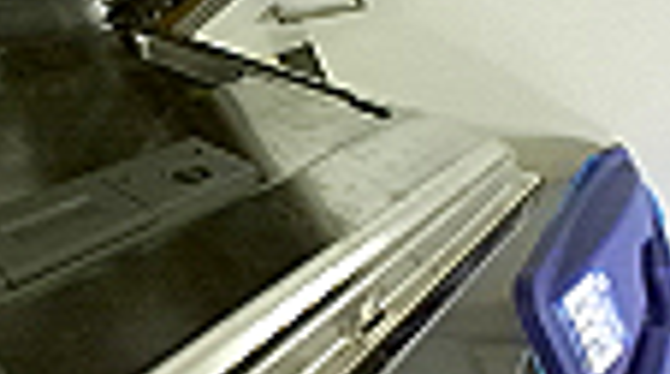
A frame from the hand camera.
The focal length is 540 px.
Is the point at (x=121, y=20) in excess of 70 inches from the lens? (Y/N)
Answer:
N.
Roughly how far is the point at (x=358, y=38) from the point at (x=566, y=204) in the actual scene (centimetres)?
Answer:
56.6 centimetres.
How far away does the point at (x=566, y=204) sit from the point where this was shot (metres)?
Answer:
0.703 metres.
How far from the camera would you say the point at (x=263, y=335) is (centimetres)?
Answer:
25.8 centimetres.
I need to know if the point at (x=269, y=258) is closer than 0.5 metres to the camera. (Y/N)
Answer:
Y.
